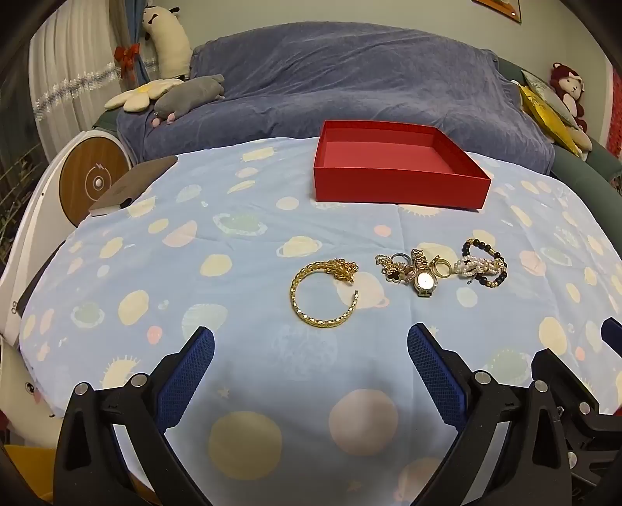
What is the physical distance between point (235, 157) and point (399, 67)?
3.719ft

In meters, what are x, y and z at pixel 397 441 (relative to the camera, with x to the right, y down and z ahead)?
(0.055, 0.118, 0.118)

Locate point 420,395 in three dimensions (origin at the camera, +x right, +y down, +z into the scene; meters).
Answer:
(0.076, 0.094, 0.139)

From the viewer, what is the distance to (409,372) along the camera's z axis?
15.3 centimetres

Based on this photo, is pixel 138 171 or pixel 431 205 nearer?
pixel 431 205

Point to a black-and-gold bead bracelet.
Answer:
(497, 255)

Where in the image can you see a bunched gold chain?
(344, 269)

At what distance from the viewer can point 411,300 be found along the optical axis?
0.642 ft

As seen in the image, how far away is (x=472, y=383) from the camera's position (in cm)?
6.2

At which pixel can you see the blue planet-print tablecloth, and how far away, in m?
(241,389), 0.150 m

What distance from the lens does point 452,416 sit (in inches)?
2.39

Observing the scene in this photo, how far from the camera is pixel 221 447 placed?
11.9cm

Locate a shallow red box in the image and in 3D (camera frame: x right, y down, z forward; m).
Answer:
[400, 171], at (0.105, -0.107, 0.259)

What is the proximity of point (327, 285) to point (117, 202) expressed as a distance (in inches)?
17.23

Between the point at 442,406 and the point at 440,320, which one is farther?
the point at 440,320

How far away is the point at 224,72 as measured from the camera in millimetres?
1097

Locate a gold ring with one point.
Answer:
(442, 269)

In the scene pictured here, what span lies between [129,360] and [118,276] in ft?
0.421

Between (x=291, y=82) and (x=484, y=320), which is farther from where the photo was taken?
(x=291, y=82)

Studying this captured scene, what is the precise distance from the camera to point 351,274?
0.209m

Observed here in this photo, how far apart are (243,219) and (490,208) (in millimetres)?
358

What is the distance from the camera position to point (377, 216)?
10.98 inches

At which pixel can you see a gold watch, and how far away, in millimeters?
(423, 278), 201 millimeters
